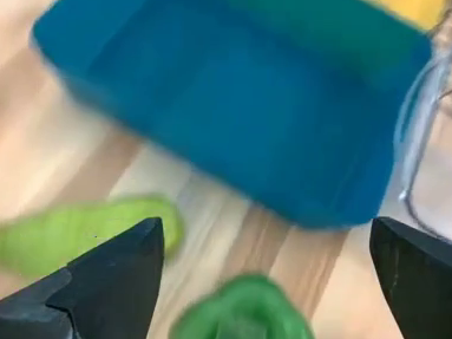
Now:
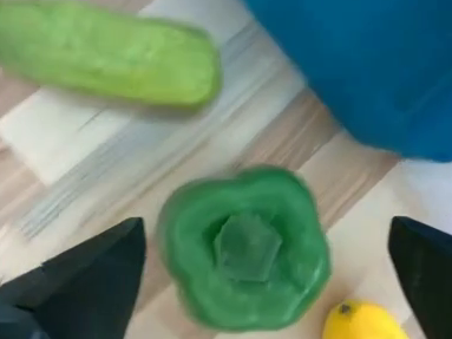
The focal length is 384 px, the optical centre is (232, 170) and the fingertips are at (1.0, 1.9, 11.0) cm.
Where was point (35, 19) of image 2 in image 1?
[35, 231]
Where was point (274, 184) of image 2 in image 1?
[246, 288]
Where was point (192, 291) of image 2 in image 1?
out of view
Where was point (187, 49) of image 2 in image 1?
[150, 210]
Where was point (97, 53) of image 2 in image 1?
[85, 238]
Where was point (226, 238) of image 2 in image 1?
out of view
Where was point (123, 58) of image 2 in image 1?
[105, 234]
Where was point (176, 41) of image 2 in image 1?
[140, 208]
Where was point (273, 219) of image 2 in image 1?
[253, 314]
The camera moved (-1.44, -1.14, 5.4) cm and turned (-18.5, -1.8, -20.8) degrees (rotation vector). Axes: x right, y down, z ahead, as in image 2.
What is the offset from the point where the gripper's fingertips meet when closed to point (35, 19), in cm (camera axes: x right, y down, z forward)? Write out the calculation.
In image 1: (35, 231)
Lens distortion: small
Corrected for the turn = (35, 231) rotated by (18.5, 1.8, 20.8) degrees = (58, 35)
Disparity in x = 58 - 35 = 23 px
Pixels from centre = 58 - 232 = -174 px
Depth = (focal length · move right - pixels from centre · move ahead) / disparity = (384 · (-1.44) - (-174) · 5.4) / 23 = (-552.96 - (-939.6)) / 23 = 386.64 / 23 = 16.8 cm
Right of the camera = (x - centre x) · depth / focal length = (35 - 232) · 16.8 / 384 = -8.6 cm
Down from the camera = (y - centre y) · depth / focal length = (19 - 170) · 16.8 / 384 = -6.6 cm
From the fingertips = (right, down, depth) - fingertips = (-8.6, -6.6, 16.8) - (1.0, 1.9, 11.0) = (-9.6, -8.5, 5.8) cm
Between the fingers? no
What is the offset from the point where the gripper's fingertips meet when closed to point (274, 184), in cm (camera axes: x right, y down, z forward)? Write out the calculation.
In image 1: (246, 288)
Lens distortion: small
Corrected for the turn = (246, 288) rotated by (18.5, 1.8, 20.8) degrees = (238, 163)
Disparity in x = 238 - 274 = -36 px
Pixels from centre = 238 - 232 = 6 px
Depth = (focal length · move right - pixels from centre · move ahead) / disparity = (384 · (-1.44) - 6 · 5.4) / (-36) = (-552.96 - 32.4) / (-36) = -585.36 / (-36) = 16.3 cm
Right of the camera = (x - centre x) · depth / focal length = (274 - 232) · 16.3 / 384 = 1.8 cm
Down from the camera = (y - centre y) · depth / focal length = (184 - 170) · 16.3 / 384 = 0.6 cm
From the fingertips = (right, down, depth) - fingertips = (1.8, 0.6, 16.3) - (1.0, 1.9, 11.0) = (0.8, -1.3, 5.3) cm
Between the fingers? no
